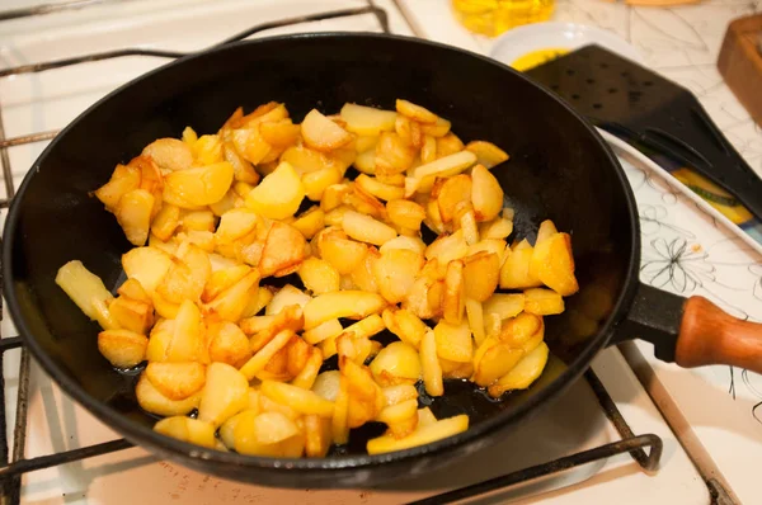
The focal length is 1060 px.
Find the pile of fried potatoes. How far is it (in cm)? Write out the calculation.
Location: (338, 283)
Opposite edges: (64, 287), (570, 268)
Size in the image = sqrt((570 - 64)**2 + (287 - 268)**2) = 506 px
True size ~ 22.9 cm
Distance = focal length * true size / size in the image = 1060 * 22.9 / 506 = 48.0 cm
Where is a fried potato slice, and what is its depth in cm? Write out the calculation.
Location: (323, 132)
Opposite edges: (302, 122), (346, 144)
Size in the image = sqrt((346 - 302)**2 + (144 - 122)**2) = 49 px
True size ~ 2.4 cm
Distance = focal length * true size / size in the image = 1060 * 2.4 / 49 = 51.9 cm
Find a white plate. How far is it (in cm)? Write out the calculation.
Location: (556, 39)
Opposite edges: (494, 42), (631, 46)
Size in the image = sqrt((631 - 494)**2 + (46 - 42)**2) = 137 px
True size ~ 8.0 cm
Distance = focal length * true size / size in the image = 1060 * 8.0 / 137 = 61.9 cm
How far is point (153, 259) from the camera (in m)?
0.485
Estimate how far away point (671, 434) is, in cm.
45.3
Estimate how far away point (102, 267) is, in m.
0.502
